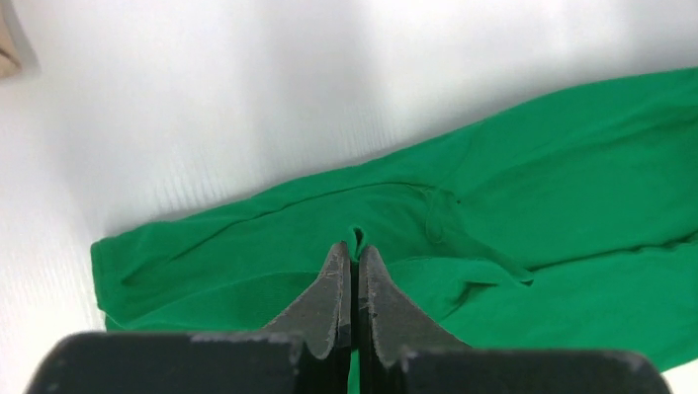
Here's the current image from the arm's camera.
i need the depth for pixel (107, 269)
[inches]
Estimated at 11.0 inches.
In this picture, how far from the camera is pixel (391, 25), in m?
I'd say 0.316 metres.
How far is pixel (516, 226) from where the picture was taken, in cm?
The camera is 34.2 centimetres from pixel (516, 226).
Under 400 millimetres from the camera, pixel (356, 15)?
yes
